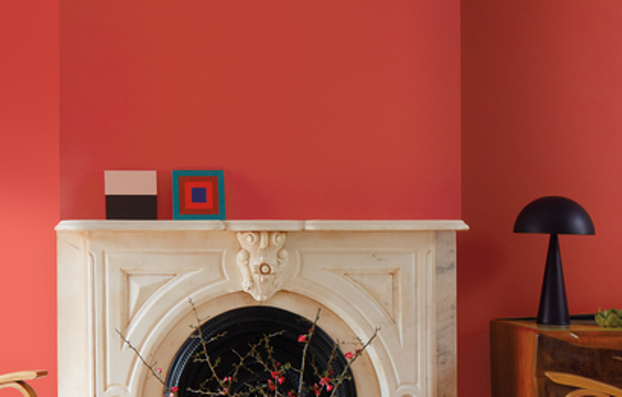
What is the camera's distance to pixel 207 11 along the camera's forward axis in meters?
3.60

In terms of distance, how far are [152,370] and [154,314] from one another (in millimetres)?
236

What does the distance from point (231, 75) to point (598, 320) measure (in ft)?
6.27

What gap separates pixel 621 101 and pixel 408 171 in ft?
4.20

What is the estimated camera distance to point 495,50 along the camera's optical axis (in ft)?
13.6

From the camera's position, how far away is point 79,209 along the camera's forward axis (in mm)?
3509

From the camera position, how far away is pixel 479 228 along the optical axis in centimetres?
412

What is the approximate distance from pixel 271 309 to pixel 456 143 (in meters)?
1.08

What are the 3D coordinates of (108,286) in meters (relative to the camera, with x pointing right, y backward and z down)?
(-0.85, -3.50, 0.37)

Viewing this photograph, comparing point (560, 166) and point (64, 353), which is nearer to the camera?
point (64, 353)

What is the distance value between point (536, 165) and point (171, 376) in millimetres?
2021

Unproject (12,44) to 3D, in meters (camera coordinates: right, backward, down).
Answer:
(-1.45, -4.06, -0.75)

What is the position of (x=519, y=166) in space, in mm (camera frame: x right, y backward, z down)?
(1015, -4136, -155)

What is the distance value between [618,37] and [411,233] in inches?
60.7

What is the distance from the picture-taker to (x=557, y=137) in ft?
13.6

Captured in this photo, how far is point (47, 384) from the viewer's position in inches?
159

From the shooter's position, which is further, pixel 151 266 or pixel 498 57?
pixel 498 57

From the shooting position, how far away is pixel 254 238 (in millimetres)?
3472

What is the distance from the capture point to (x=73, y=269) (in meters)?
3.53

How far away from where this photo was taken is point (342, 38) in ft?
12.0
